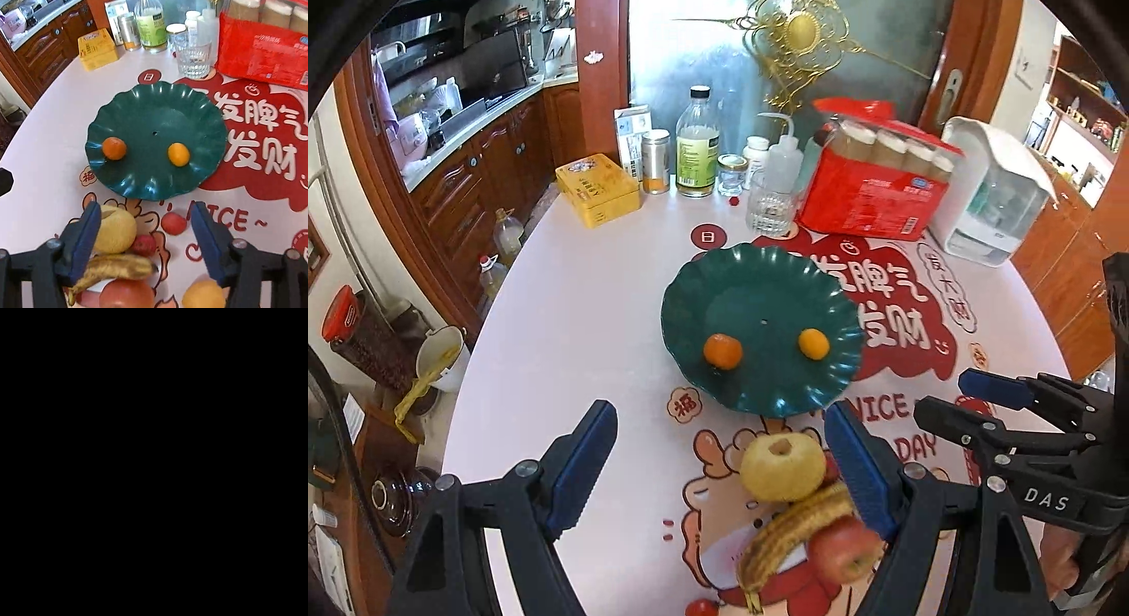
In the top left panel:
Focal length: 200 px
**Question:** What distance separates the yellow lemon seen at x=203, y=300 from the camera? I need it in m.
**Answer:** 0.169 m.

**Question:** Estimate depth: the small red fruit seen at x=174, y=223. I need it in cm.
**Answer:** 24.0 cm.

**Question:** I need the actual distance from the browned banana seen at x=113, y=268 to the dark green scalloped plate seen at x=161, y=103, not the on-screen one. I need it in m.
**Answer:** 0.299 m.

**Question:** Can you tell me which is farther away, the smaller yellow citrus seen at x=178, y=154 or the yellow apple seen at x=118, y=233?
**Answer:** The smaller yellow citrus.

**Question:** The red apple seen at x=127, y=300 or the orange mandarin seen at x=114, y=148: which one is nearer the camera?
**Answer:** The red apple.

